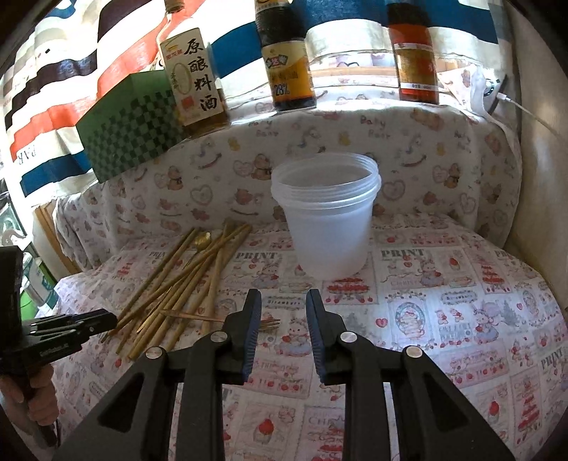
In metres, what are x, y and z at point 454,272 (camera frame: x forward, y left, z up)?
(0.178, -0.182, -0.035)

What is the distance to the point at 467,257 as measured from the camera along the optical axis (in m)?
0.187

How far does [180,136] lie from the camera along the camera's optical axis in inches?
11.17

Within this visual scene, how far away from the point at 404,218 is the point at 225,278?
0.246 metres

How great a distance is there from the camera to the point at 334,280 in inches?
8.36

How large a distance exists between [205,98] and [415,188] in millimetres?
303

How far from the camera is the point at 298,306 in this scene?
0.196m

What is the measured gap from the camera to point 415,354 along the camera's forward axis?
6.3 cm

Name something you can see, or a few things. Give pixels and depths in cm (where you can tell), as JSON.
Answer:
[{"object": "fork", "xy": [220, 319]}, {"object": "chopsticks", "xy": [185, 277], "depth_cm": 25.5}, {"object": "translucent plastic cup", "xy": [328, 216], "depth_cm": 16.0}, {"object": "green checkered box", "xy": [135, 124], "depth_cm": 21.4}]

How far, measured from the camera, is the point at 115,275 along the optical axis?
11.57 inches

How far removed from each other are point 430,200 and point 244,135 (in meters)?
0.265

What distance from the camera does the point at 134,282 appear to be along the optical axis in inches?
10.62

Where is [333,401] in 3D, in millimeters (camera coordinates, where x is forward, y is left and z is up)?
(119, -35, -114)

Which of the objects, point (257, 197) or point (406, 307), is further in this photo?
point (257, 197)

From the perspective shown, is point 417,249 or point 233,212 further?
point 233,212

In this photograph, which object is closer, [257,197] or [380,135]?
[380,135]

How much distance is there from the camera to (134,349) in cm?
16.7

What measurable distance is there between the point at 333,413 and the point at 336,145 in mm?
262
